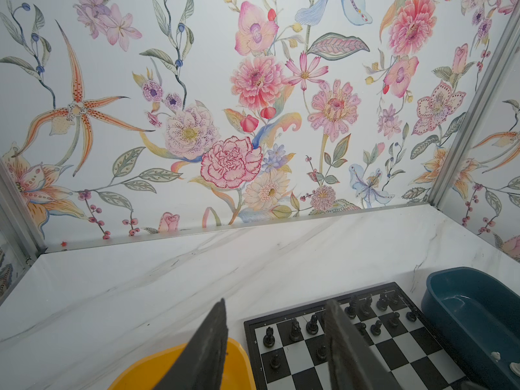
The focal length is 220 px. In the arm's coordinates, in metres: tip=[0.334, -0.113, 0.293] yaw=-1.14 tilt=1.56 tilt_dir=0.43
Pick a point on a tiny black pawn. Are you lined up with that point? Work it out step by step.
Tiny black pawn: pixel (376, 331)
Where the gripper would land if it went straight down: below the image
Offset right in the image: about 0.190 m
Offset up in the image: about 0.157 m
Image right, in the arm's axes = (cos(yaw), sin(yaw)) = (cos(-1.14), sin(-1.14)) = (0.418, -0.909)
Image up, in the arm's axes = (-sin(yaw), cos(yaw)) = (0.909, 0.418)
Move = offset right * image right + offset up * image up = 0.190 * (0.418, -0.909) + 0.157 * (0.909, 0.418) = (0.222, -0.107) m
Goal = tip + move = (0.334, -0.113) + (0.222, -0.107) = (0.556, -0.220) m
Distance to move = sqrt(0.222^2 + (-0.107)^2) = 0.246 m
Lined up (within 0.02 m)? 0.246 >= 0.02, so no
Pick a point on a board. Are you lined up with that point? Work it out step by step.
Board: pixel (410, 354)
Where the gripper would land if it went straight down: below the image
Offset right in the image: about 0.236 m
Offset up in the image: about 0.129 m
Image right, in the arm's axes = (cos(yaw), sin(yaw)) = (cos(-1.14), sin(-1.14)) = (0.418, -0.909)
Image up, in the arm's axes = (-sin(yaw), cos(yaw)) = (0.909, 0.418)
Move = offset right * image right + offset up * image up = 0.236 * (0.418, -0.909) + 0.129 * (0.909, 0.418) = (0.216, -0.161) m
Goal = tip + move = (0.334, -0.113) + (0.216, -0.161) = (0.550, -0.274) m
Distance to move = sqrt(0.216^2 + (-0.161)^2) = 0.269 m
Lined up (within 0.02 m)? 0.269 >= 0.02, so no
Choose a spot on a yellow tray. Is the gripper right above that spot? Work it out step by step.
Yellow tray: pixel (142, 375)
Where the gripper would land if it went straight down: below the image
Offset right in the image: about -0.141 m
Offset up in the image: about 0.079 m
Image right, in the arm's axes = (cos(yaw), sin(yaw)) = (cos(-1.14), sin(-1.14)) = (0.418, -0.909)
Image up, in the arm's axes = (-sin(yaw), cos(yaw)) = (0.909, 0.418)
Move = offset right * image right + offset up * image up = -0.141 * (0.418, -0.909) + 0.079 * (0.909, 0.418) = (0.013, 0.161) m
Goal = tip + move = (0.334, -0.113) + (0.013, 0.161) = (0.347, 0.048) m
Distance to move = sqrt(0.013^2 + 0.161^2) = 0.162 m
Lined up (within 0.02 m)? 0.162 >= 0.02, so no
